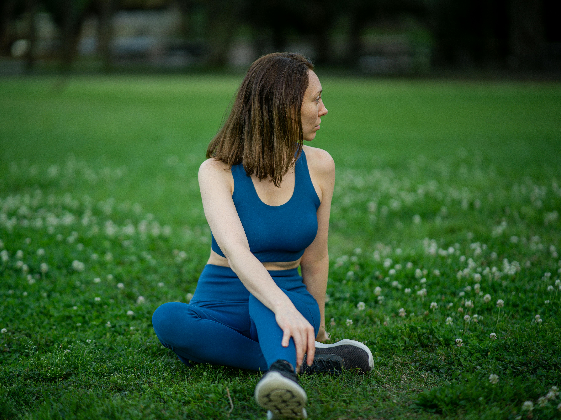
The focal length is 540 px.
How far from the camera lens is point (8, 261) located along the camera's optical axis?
5126mm

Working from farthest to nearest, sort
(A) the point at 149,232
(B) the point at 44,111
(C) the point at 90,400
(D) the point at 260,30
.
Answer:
(D) the point at 260,30 → (B) the point at 44,111 → (A) the point at 149,232 → (C) the point at 90,400

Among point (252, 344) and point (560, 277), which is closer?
point (252, 344)

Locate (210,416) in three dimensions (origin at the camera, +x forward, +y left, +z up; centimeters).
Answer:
(283, 37, -110)

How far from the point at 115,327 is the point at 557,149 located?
985 centimetres

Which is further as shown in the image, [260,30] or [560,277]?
[260,30]

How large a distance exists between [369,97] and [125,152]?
603 inches

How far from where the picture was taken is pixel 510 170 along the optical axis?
918 cm

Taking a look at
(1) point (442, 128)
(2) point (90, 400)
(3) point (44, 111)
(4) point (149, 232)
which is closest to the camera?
(2) point (90, 400)

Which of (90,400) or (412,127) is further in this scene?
(412,127)

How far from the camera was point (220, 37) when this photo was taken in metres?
52.1

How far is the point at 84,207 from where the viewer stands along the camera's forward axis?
24.1ft

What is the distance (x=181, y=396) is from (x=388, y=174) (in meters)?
6.81

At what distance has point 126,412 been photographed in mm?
2850

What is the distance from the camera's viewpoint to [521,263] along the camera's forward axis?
16.4ft

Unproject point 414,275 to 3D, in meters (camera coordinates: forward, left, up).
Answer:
(4.79, -1.19, -0.58)

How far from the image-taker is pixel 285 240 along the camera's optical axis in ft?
10.5

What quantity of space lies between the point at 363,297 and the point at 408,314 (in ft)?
1.54

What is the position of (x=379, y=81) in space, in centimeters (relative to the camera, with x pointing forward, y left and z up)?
(3493, -642, 837)

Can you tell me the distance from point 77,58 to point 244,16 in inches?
765

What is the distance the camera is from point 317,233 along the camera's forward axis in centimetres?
345

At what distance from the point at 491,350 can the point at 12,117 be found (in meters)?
16.6

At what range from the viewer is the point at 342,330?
3.91m
